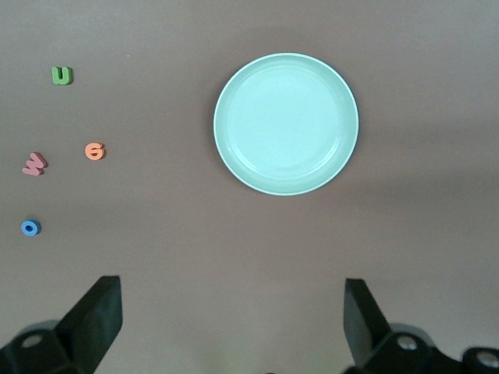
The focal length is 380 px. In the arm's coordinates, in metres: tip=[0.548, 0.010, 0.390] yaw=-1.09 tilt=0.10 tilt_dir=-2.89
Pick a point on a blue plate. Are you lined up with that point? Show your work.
Blue plate: at (285, 120)
Going straight down, the gripper lands at: (257, 133)
Offset right in the picture ≈ 0.041 m
Offset up in the picture ≈ 0.018 m
Picture right, in the arm's axes = (cos(yaw), sin(yaw)) = (cos(-1.09), sin(-1.09)) = (0.462, -0.887)
Picture up, in the arm's axes = (-sin(yaw), cos(yaw)) = (0.887, 0.462)
Move = offset right × picture right + offset up × picture up = 0.041 × (0.462, -0.887) + 0.018 × (0.887, 0.462) = (0.035, -0.028) m
Goal = tip + move = (0.548, 0.010) + (0.035, -0.028) = (0.583, -0.018) m
Length of the move = √(0.035² + (-0.028)²) = 0.045 m
Lined up (within 0.02 m)? 0.045 ≥ 0.02, so no
